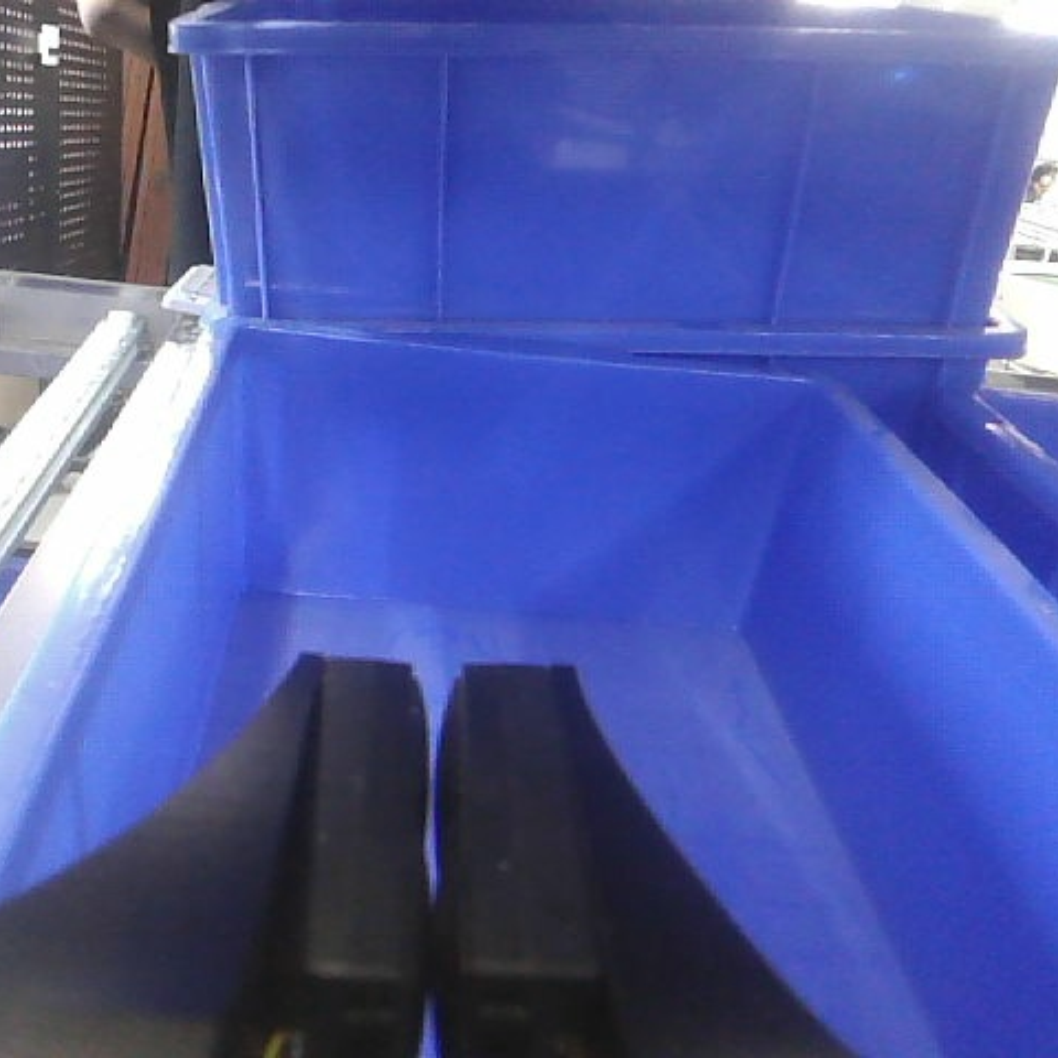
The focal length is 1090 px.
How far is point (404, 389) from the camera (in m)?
0.575
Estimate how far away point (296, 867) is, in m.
0.081
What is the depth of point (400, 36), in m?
0.526
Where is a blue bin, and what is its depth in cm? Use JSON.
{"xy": [541, 164], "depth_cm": 56.1}
